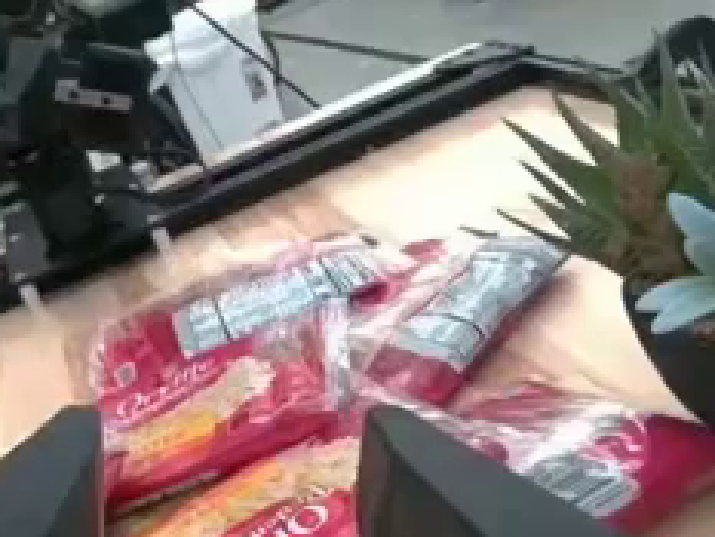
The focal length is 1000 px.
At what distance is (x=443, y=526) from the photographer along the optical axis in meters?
0.084

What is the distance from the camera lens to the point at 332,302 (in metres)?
0.498

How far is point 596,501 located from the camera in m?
0.325

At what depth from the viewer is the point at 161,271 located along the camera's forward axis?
67.7 centimetres

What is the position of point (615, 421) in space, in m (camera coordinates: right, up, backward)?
(0.083, -0.051, -0.357)

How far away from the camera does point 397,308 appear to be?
0.473 metres

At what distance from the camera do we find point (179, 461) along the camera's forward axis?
40.6 centimetres

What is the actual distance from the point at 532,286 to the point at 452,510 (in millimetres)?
407

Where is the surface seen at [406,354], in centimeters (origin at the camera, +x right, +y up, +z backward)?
(1.8, -3.6, -43.0)

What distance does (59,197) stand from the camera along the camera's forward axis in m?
0.668

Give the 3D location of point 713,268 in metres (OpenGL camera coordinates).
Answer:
(0.104, 0.000, -0.330)

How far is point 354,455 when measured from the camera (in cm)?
36.9

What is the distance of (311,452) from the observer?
0.387m

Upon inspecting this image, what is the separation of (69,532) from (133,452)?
14.03 inches
